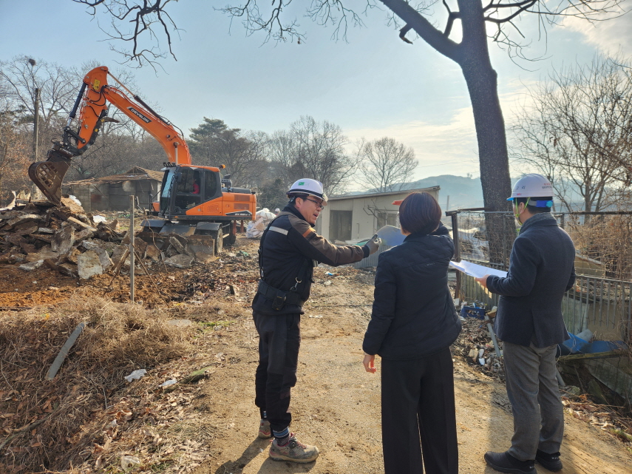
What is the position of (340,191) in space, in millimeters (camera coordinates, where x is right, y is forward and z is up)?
(2800, 40500, 5175)

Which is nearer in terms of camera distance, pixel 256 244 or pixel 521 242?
pixel 521 242

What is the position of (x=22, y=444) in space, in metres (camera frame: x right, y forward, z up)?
(-3.02, 3.63, -2.14)

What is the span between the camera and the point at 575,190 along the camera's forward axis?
10.4 meters

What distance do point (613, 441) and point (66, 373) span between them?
5665 millimetres

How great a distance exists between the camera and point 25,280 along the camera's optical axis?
7445 millimetres

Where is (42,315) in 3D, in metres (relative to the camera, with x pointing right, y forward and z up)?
(-3.83, 4.94, -1.10)

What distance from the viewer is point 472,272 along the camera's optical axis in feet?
9.08

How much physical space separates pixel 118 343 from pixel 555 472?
179 inches

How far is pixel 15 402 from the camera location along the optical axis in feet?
13.4

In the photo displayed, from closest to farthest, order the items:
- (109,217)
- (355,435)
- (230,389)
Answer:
(355,435) → (230,389) → (109,217)

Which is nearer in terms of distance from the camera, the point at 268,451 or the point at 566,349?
the point at 268,451

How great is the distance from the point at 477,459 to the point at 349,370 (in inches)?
65.9

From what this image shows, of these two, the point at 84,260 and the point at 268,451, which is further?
the point at 84,260

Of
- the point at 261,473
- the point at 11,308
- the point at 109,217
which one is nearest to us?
the point at 261,473

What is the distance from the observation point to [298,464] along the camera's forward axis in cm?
252

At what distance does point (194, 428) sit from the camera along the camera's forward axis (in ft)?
9.64

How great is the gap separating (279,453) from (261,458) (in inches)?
6.7

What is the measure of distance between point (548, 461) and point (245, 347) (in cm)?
338

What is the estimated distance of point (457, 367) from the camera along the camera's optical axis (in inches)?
175

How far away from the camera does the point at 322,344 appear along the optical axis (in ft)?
16.1

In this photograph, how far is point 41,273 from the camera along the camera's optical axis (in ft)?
25.5

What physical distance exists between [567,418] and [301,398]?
2532 mm
